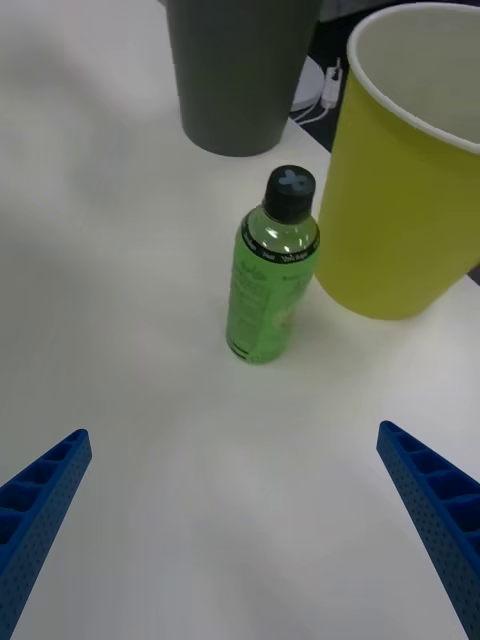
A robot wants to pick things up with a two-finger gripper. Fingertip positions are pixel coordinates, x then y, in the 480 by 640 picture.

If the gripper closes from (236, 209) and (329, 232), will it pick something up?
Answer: Yes

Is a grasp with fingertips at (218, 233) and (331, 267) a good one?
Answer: No

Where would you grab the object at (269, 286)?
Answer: [[236, 198], [326, 246]]

